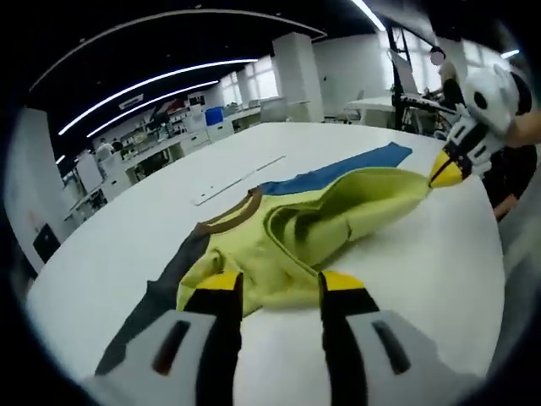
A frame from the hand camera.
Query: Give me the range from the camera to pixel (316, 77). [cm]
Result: 373.9cm
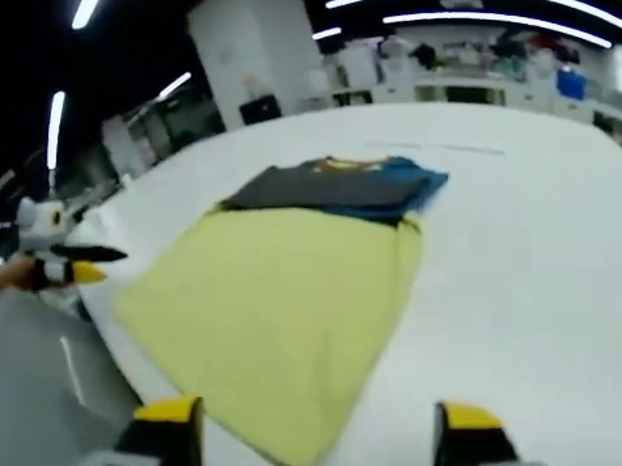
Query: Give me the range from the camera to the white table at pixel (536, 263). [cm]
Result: 18.5cm
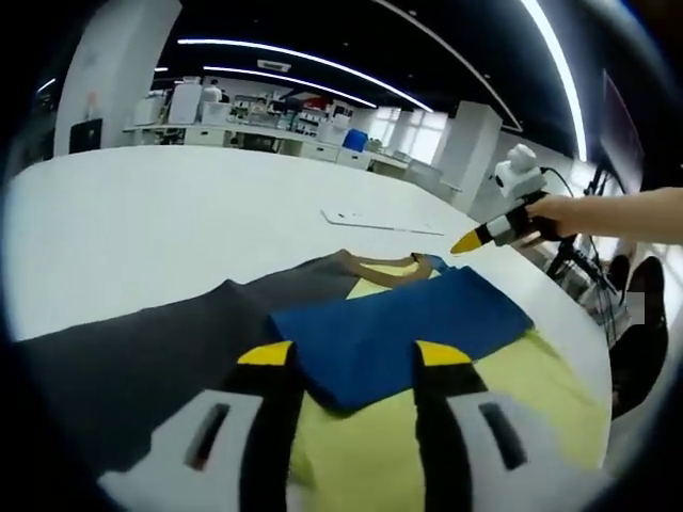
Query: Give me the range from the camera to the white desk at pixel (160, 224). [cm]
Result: 20.4cm
